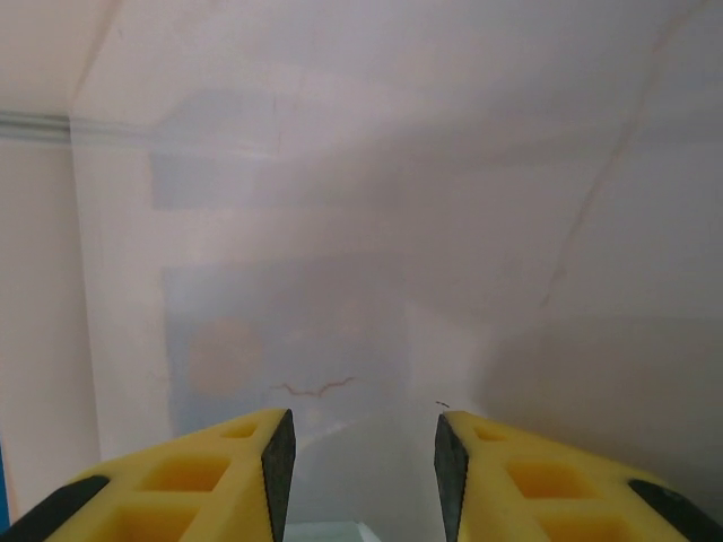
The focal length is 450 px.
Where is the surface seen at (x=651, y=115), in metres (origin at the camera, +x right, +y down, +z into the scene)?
(0.043, -0.023, 0.065)

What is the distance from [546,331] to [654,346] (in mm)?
18

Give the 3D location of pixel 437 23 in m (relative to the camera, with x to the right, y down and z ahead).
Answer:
(0.017, -0.053, 0.095)

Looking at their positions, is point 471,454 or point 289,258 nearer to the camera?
point 471,454

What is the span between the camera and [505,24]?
3.23 inches

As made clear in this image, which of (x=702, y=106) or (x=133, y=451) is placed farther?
(x=133, y=451)

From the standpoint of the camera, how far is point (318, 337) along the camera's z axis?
147 millimetres

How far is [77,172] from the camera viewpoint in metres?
0.653

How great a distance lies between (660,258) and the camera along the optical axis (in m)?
0.066

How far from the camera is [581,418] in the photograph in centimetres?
7.8

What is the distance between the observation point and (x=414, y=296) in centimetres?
10.9

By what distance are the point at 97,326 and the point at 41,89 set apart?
0.319 m

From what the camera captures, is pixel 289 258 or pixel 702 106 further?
pixel 289 258

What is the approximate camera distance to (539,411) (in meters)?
0.084

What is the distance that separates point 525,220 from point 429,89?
0.124ft

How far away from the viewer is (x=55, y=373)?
0.716m

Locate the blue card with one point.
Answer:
(340, 531)

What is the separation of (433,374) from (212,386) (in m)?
0.169
